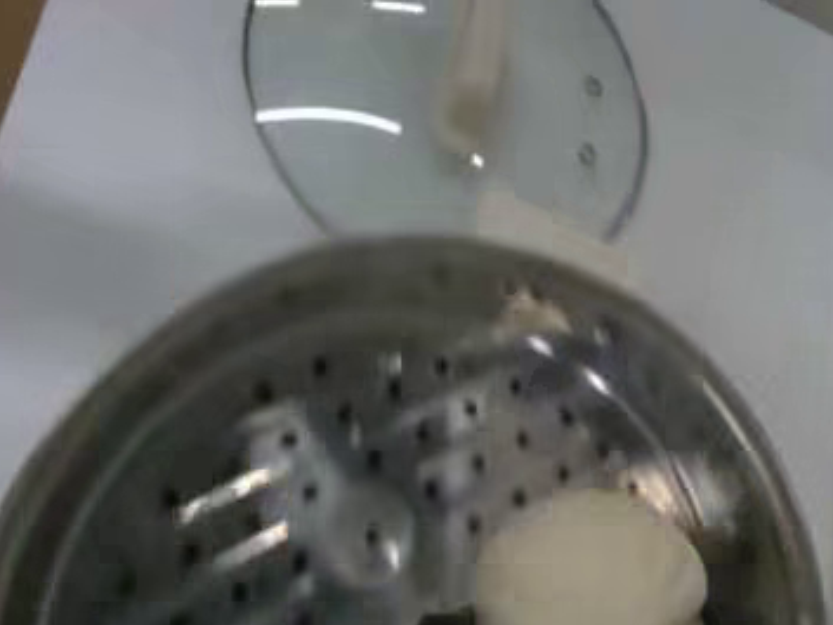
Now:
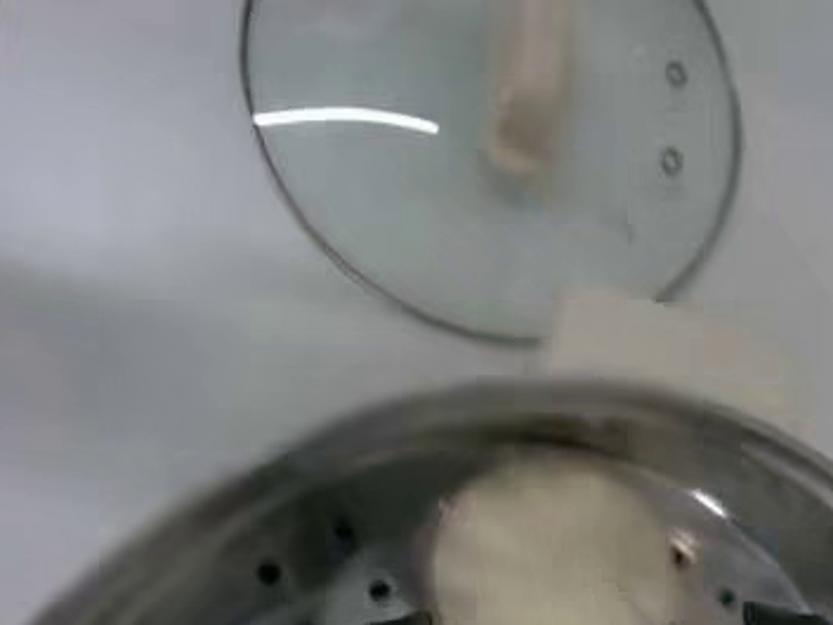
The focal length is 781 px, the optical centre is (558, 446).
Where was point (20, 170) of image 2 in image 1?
[62, 130]
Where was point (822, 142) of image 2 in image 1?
[714, 148]
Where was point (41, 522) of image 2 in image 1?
[69, 405]
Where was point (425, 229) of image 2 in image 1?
[388, 196]
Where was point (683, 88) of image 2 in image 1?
[599, 99]
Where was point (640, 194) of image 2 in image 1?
[563, 180]
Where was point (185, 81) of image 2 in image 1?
[197, 69]
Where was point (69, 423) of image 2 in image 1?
[95, 329]
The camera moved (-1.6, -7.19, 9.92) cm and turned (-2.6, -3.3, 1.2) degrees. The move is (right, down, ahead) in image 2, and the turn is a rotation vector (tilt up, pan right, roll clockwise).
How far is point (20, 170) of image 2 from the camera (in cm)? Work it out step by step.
Match in image 1: (62, 130)
Lens distortion: small
Corrected for the turn = (62, 130) rotated by (2.6, 3.3, -1.2) degrees = (108, 110)
Shift in x = 108 - 20 = 88 px
Pixels from centre = 108 - 558 = -450 px
Depth = (focal length * move right - pixels from centre * move ahead) / shift = (781 * (-1.6) - (-450) * 9.92) / 88 = (-1249.6 - (-4464)) / 88 = 3214.4 / 88 = 36.5 cm
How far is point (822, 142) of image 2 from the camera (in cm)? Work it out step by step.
Match in image 1: (714, 148)
Lens distortion: small
Corrected for the turn = (714, 148) rotated by (2.6, 3.3, -1.2) degrees = (758, 99)
Shift in x = 758 - 822 = -64 px
Pixels from centre = 758 - 558 = 200 px
Depth = (focal length * move right - pixels from centre * move ahead) / shift = (781 * (-1.6) - 200 * 9.92) / (-64) = (-1249.6 - 1984) / (-64) = -3233.6 / (-64) = 50.5 cm
